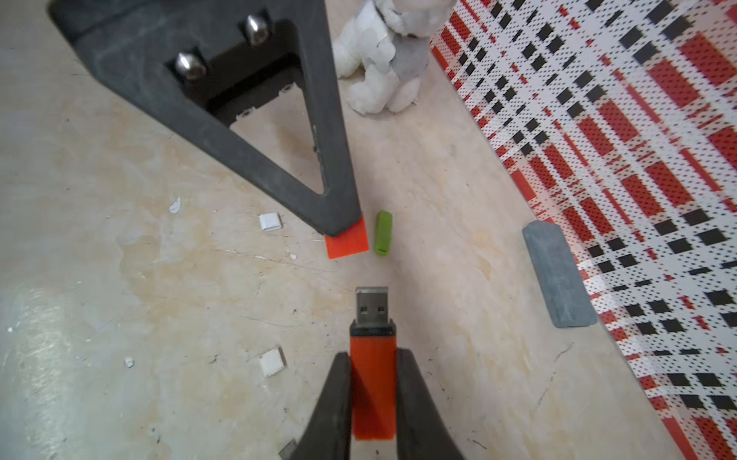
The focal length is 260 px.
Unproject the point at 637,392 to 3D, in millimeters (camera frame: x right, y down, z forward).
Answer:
(430, 250, 414)

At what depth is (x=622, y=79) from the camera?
0.402 m

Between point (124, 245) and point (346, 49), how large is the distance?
1.218ft

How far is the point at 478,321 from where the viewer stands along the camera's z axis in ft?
1.123

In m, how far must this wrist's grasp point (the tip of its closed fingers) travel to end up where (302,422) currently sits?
0.176

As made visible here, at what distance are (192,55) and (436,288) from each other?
32.3 centimetres

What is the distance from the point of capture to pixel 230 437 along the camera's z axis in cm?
19.9

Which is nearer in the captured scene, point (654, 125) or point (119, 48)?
point (119, 48)

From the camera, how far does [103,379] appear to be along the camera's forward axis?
184 mm

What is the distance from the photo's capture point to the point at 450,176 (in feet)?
1.471

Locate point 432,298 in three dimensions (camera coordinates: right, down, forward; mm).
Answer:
(79, 85, 329)

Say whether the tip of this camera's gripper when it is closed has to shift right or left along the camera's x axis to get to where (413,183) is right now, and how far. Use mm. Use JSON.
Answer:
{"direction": "right", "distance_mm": 66}

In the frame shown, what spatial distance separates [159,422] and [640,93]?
68.0cm

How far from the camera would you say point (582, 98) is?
44.9 cm

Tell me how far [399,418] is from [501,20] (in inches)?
26.60

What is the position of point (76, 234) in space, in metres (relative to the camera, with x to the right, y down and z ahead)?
(-0.242, 0.006, 0.211)

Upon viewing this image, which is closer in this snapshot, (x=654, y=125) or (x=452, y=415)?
(x=452, y=415)

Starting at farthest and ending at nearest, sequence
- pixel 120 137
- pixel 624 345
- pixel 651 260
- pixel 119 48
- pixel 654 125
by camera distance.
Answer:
pixel 624 345 > pixel 651 260 > pixel 654 125 > pixel 120 137 > pixel 119 48

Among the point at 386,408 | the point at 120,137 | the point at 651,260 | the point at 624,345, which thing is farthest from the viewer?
the point at 624,345

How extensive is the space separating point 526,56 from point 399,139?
315 millimetres

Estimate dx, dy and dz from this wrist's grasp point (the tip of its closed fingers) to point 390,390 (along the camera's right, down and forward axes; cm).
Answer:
(0.6, 0.2, -0.6)

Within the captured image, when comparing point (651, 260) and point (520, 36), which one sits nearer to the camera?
point (651, 260)

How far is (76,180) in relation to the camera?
22.5 centimetres

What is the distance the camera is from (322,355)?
249 millimetres

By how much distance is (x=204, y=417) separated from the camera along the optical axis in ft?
0.648

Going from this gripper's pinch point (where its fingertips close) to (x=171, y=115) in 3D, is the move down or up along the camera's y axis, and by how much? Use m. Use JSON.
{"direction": "up", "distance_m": 0.079}

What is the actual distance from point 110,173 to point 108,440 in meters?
0.203
